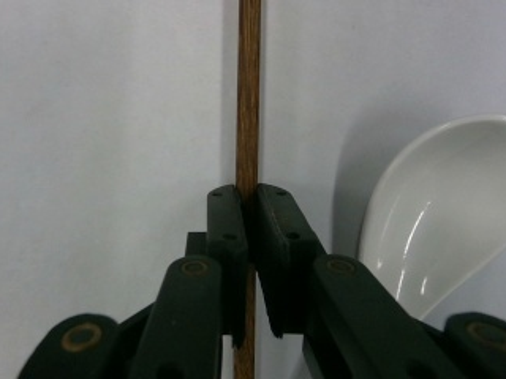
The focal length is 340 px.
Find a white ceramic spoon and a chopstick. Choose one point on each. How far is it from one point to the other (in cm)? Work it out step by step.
White ceramic spoon: pixel (443, 206), depth: about 11.2 cm
Chopstick: pixel (247, 119), depth: about 10.8 cm
Offset in the image plane: about 7.1 cm
Depth offset = 11.2 - 10.8 = 0.4 cm
Straight-line distance = sqrt(offset in the image plane^2 + depth offset^2) = sqrt(7.1^2 + 0.4^2) = 7.1 cm
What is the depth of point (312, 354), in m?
0.069
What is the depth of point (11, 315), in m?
0.122
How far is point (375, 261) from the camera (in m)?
0.105
